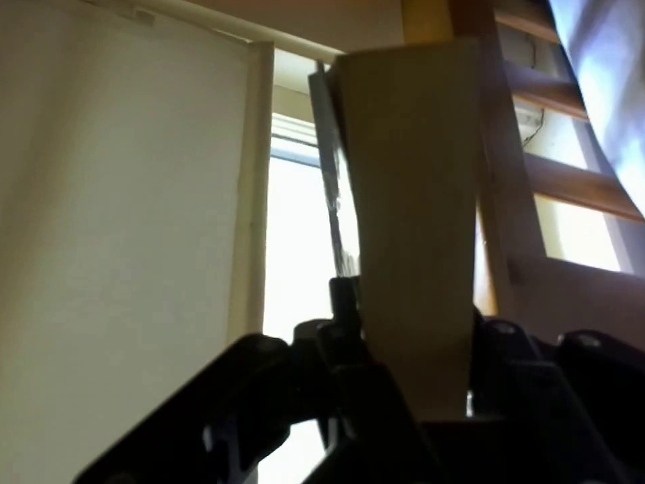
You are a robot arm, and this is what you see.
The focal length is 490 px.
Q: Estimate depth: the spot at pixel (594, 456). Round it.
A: 8 cm.
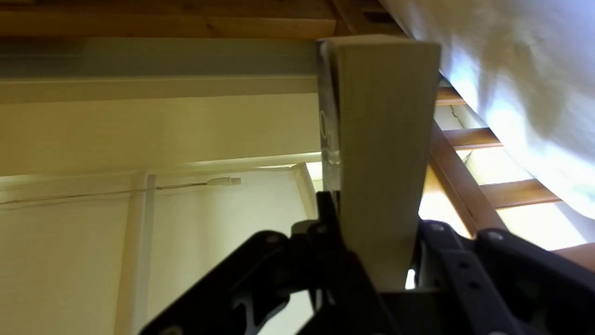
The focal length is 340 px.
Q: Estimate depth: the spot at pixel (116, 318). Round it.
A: 35 cm.
